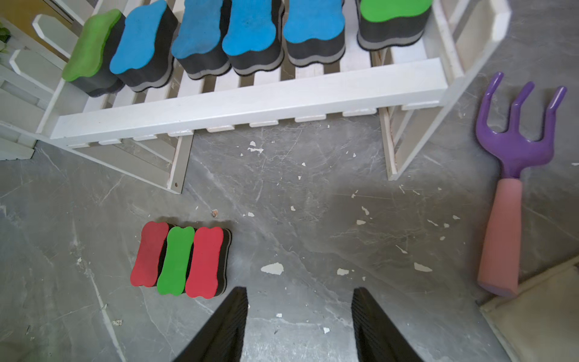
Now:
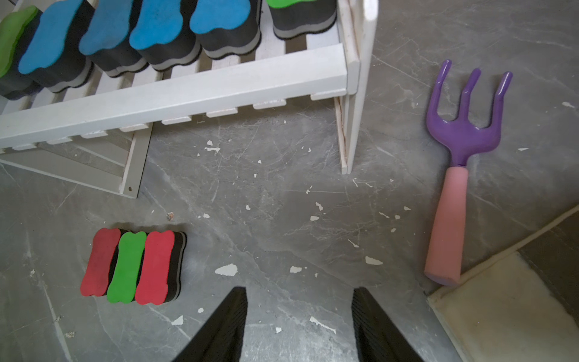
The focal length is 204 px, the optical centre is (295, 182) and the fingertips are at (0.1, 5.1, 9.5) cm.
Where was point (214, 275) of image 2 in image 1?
[260, 273]
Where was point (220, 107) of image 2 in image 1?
[310, 113]
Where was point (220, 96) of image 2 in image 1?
[315, 104]
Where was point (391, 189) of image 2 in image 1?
[439, 197]
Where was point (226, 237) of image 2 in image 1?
[271, 236]
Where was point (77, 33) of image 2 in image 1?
[163, 37]
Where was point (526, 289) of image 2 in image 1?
out of view
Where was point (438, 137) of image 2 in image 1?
[488, 148]
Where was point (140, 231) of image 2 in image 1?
[187, 226]
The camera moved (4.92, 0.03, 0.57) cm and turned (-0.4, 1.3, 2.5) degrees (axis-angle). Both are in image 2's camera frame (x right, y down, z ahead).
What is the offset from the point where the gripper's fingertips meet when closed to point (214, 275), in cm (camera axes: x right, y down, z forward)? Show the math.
Match in image 1: (260, 273)
Lens distortion: small
With the camera's turn undone = (260, 273) rotated by (0.4, -1.3, -2.5) degrees = (259, 273)
Disparity in x = 259 − 214 = 45 px
Pixels from centre = 259 − 295 = -36 px
Depth = (focal length × move right − pixels from centre × move ahead) ÷ disparity = (204 × 4.92 − (-36) × 0.57) ÷ 45 = (1003.68 − (-20.52)) ÷ 45 = 1024.2 ÷ 45 = 22.8 cm
Right of the camera ≈ -9.1 cm
Down from the camera ≈ 9.7 cm
Offset = (right, down, depth) − fingertips = (-9.1, 9.7, 22.8) − (0.1, 5.1, 9.5) = (-9.2, 4.6, 13.3) cm
Between the fingers? no
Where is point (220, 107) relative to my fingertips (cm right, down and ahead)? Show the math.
Match in image 1: (310, 113)
Lens distortion: small
With the camera's turn undone = (310, 113) rotated by (0.4, -1.3, -2.5) degrees = (302, 111)
Disparity in x = 302 − 220 = 82 px
Pixels from centre = 302 − 295 = 7 px
Depth = (focal length × move right − pixels from centre × move ahead) ÷ disparity = (204 × 4.92 − 7 × 0.57) ÷ 82 = (1003.68 − 3.99) ÷ 82 = 999.69 ÷ 82 = 12.2 cm
Right of the camera ≈ -4.5 cm
Down from the camera ≈ -4.2 cm
Offset = (right, down, depth) − fingertips = (-4.5, -4.2, 12.2) − (0.1, 5.1, 9.5) = (-4.6, -9.3, 2.7) cm
Between the fingers? no
